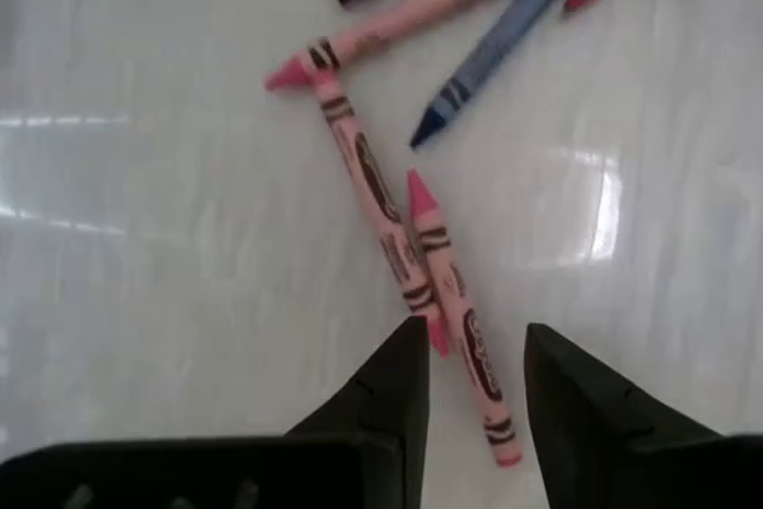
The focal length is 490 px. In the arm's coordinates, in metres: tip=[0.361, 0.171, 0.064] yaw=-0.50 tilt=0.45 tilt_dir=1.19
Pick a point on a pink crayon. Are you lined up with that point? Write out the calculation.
Pink crayon: pixel (458, 316)
Where the gripper would land: (474, 335)
Gap right in the picture ≈ -0.005 m
Gap up in the picture ≈ 0.005 m
Picture right, in the arm's axes = (cos(yaw), sin(yaw)) = (cos(-0.50), sin(-0.50)) = (0.878, -0.479)
Picture up, in the arm's axes = (-sin(yaw), cos(yaw)) = (0.479, 0.878)
Move = gap right × picture right + gap up × picture up = -0.005 × (0.878, -0.479) + 0.005 × (0.479, 0.878) = (-0.002, 0.007) m
New position = tip + move = (0.361, 0.171) + (-0.002, 0.007) = (0.359, 0.178) m
Distance to move = √((-0.002)² + 0.007²) = 0.007 m
Lined up (within 0.02 m)? 0.007 < 0.02, so yes
